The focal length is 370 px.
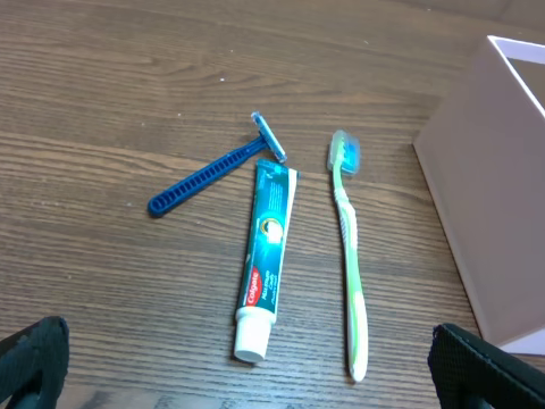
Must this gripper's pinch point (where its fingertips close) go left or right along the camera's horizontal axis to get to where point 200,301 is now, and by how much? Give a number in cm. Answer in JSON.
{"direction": "left", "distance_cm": 3.6}

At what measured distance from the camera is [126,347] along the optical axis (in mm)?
187

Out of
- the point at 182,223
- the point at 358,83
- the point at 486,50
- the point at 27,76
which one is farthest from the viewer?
the point at 358,83

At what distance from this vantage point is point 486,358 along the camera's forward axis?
7.6 centimetres

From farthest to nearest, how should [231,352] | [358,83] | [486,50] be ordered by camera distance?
[358,83]
[486,50]
[231,352]

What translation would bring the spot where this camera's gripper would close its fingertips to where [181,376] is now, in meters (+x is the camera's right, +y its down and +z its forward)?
(-0.041, 0.053, 0.089)

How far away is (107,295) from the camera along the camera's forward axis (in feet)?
0.659

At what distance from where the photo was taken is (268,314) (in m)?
0.197

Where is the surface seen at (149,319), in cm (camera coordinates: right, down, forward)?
(-6.8, 6.3, 19.8)

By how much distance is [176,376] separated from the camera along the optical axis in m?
0.184

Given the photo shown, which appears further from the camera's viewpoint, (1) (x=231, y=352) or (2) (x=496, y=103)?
(2) (x=496, y=103)

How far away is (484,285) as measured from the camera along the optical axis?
23.9cm

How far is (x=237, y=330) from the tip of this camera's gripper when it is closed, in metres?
0.105

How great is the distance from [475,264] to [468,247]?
13 millimetres

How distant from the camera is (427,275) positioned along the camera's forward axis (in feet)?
0.835

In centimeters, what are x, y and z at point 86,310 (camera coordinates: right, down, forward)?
(-10.1, 5.8, 19.3)

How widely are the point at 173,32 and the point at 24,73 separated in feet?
0.489

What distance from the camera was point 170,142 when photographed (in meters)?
0.281

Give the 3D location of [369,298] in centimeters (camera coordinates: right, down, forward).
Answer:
(6.1, 5.9, 23.5)

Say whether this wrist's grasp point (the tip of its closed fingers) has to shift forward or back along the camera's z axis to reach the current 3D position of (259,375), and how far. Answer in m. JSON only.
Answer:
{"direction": "forward", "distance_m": 0.098}

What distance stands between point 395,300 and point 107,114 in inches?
9.95

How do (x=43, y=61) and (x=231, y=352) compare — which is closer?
(x=231, y=352)

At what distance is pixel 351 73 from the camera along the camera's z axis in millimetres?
394

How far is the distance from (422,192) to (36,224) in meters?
0.280

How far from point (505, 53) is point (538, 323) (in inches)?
7.31

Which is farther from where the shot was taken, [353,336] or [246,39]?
[246,39]

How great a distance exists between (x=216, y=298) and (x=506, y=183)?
0.189 metres
